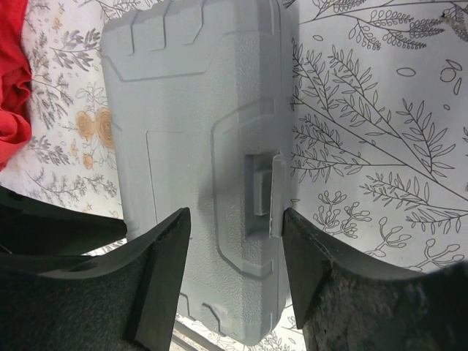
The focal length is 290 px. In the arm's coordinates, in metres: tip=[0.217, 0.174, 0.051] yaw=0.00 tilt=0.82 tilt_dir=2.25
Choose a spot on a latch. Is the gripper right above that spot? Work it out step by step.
Latch: pixel (278, 196)
Going straight down, the gripper lands at: (235, 214)
Error right in the image: about 0.022 m
Error up in the image: about 0.013 m
Image right, in the arm's axes = (cos(yaw), sin(yaw)) = (cos(0.00), sin(0.00)) = (1.000, 0.000)
Image up, in the arm's axes = (-sin(yaw), cos(yaw)) = (0.000, 1.000)
Move = error right * image right + error up * image up = 0.022 * (1.000, 0.000) + 0.013 * (0.000, 1.000) = (0.022, 0.013) m
Goal = tip + move = (0.217, 0.174) + (0.022, 0.013) = (0.239, 0.187) m
Distance to move = sqrt(0.022^2 + 0.013^2) = 0.026 m
Lined up (within 0.02 m)? 0.026 >= 0.02, so no
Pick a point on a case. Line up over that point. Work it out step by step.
Case: pixel (183, 131)
Going straight down, the gripper lands at: (235, 214)
Error right in the image: about -0.031 m
Error up in the image: about 0.042 m
Image right, in the arm's axes = (cos(yaw), sin(yaw)) = (cos(0.00), sin(0.00)) = (1.000, 0.000)
Image up, in the arm's axes = (-sin(yaw), cos(yaw)) = (0.000, 1.000)
Move = error right * image right + error up * image up = -0.031 * (1.000, 0.000) + 0.042 * (0.000, 1.000) = (-0.031, 0.042) m
Goal = tip + move = (0.217, 0.174) + (-0.031, 0.042) = (0.186, 0.216) m
Distance to move = sqrt((-0.031)^2 + 0.042^2) = 0.052 m
Lined up to begin with (within 0.02 m)? 0.052 >= 0.02, so no
